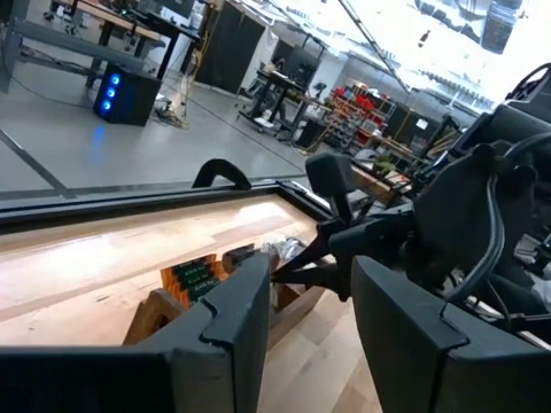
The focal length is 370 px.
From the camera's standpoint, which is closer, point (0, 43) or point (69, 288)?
point (69, 288)

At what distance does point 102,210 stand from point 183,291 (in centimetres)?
20.4

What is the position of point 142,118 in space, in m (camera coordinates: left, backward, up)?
(1.185, -3.361, 0.786)

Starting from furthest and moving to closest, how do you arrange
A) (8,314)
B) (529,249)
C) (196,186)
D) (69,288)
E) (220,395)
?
(529,249), (196,186), (69,288), (8,314), (220,395)

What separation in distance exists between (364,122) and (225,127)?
176.4 centimetres

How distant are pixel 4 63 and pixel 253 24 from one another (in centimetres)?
277.3

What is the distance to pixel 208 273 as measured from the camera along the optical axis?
0.319 meters

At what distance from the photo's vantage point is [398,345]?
7.6 cm

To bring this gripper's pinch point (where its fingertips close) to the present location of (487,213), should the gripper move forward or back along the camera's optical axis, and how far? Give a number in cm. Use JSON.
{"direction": "forward", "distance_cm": 10.8}

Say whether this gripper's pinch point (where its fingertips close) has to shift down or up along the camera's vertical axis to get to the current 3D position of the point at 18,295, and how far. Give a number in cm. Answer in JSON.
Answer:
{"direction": "down", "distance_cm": 4.9}

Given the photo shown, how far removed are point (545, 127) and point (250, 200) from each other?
1.697ft

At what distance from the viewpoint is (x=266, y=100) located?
15.739 ft

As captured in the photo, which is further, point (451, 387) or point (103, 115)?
point (103, 115)

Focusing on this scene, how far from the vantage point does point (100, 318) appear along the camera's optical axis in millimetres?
309

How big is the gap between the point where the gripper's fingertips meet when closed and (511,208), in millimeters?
171

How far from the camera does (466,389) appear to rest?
0.053m

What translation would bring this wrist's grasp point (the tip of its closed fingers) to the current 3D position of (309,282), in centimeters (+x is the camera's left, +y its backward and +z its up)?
(-1.9, -24.1, -5.2)

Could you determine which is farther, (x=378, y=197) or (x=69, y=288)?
(x=378, y=197)

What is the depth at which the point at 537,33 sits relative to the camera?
12.678ft

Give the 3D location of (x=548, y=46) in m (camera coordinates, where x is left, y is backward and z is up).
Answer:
(-2.904, -3.858, 1.707)

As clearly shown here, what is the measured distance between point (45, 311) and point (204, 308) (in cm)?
28.1

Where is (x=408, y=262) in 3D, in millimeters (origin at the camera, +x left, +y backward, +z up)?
(-103, -286, -43)

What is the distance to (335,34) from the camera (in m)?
4.704

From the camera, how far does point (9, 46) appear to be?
262.4 cm

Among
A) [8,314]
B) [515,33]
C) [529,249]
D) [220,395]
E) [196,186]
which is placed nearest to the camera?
[220,395]

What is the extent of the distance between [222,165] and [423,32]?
4604 mm

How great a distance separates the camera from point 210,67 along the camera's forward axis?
4.580m
